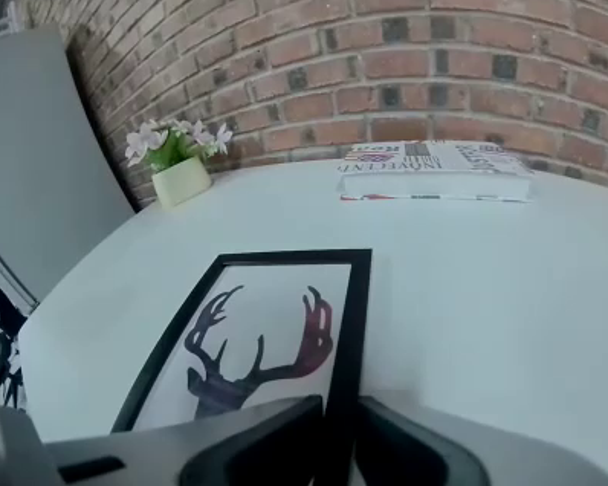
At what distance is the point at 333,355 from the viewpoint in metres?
0.13

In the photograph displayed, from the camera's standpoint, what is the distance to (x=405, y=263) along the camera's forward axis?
18.5 centimetres

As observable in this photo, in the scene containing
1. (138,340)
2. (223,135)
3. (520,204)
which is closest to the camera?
(138,340)

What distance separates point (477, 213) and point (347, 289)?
0.627 ft

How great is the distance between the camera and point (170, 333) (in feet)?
0.55

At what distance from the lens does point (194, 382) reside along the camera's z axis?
5.25 inches

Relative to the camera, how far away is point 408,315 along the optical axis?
142 mm

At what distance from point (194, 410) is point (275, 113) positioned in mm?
539

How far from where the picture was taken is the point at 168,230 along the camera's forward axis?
15.25 inches

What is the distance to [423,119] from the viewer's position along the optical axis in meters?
0.37

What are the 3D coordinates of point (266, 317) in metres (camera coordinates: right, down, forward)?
(-0.027, 0.051, 0.157)

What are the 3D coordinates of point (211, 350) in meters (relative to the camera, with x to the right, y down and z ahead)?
(-0.067, 0.073, 0.147)

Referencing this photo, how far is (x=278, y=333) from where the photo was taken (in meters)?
0.14

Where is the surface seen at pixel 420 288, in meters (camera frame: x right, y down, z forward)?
(0.089, 0.033, 0.159)

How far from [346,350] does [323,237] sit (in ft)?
0.46

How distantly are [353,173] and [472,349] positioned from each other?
24.0 cm

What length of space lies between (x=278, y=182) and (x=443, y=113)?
32.4cm

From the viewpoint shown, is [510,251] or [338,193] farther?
[338,193]

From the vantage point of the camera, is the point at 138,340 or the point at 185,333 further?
the point at 138,340

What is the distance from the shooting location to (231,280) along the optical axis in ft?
0.66

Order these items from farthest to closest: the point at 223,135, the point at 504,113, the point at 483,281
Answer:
the point at 223,135
the point at 504,113
the point at 483,281

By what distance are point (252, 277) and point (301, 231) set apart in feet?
0.30

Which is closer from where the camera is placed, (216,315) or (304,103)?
(216,315)
